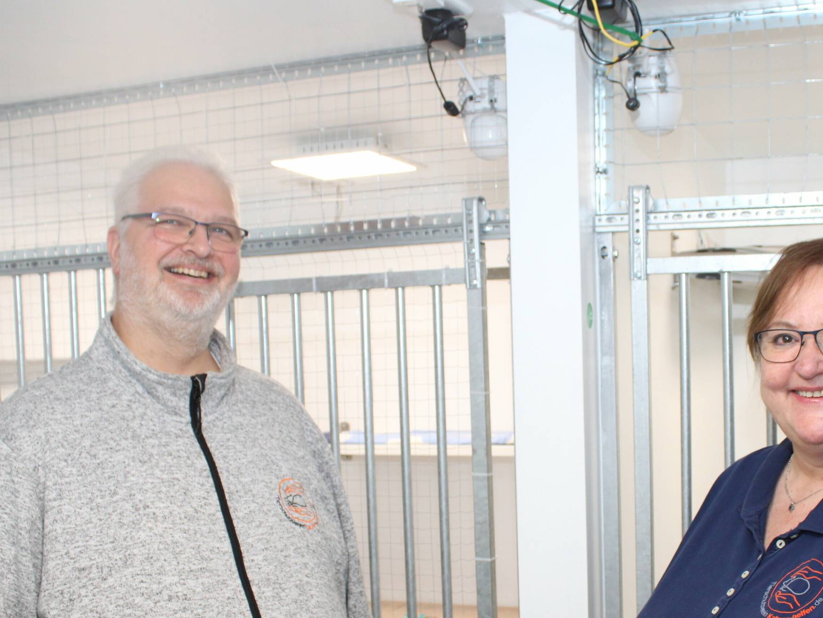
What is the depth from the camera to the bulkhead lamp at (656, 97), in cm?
219.1
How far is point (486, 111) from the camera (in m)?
2.29
